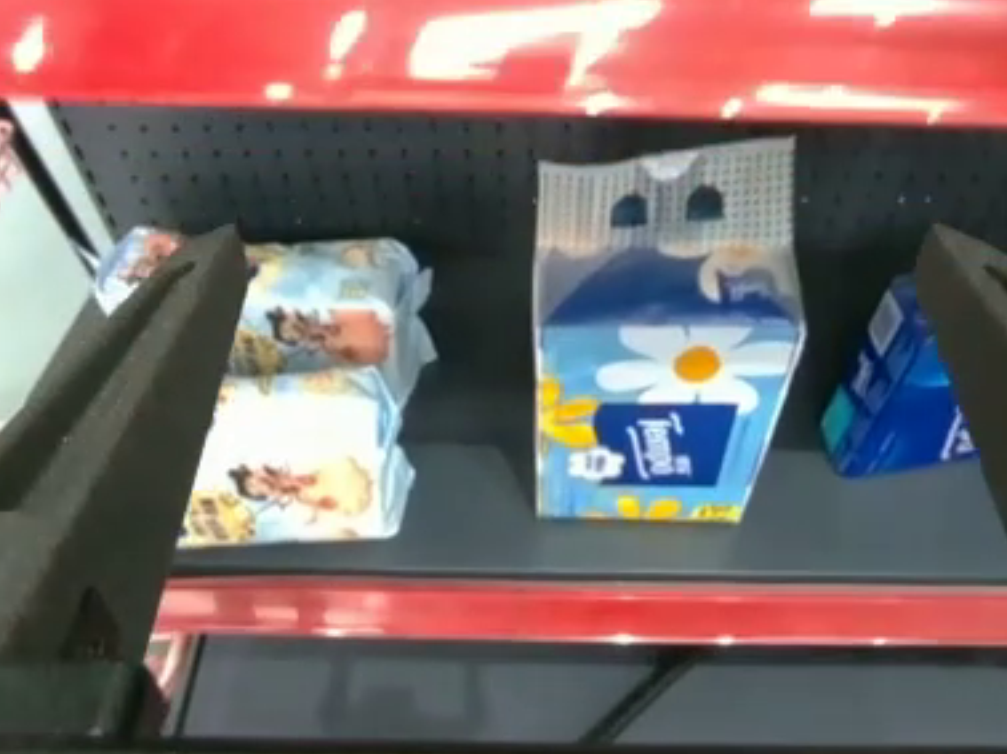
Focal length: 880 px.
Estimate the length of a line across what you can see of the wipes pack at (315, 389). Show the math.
True size ≈ 19.2 cm
Edge pixels: (290, 538), (340, 244)
Size in pixels = √((340 - 290)² + (538 - 244)²) = 298 px
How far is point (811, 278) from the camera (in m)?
0.703
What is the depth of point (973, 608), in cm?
56.4
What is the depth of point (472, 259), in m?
0.732
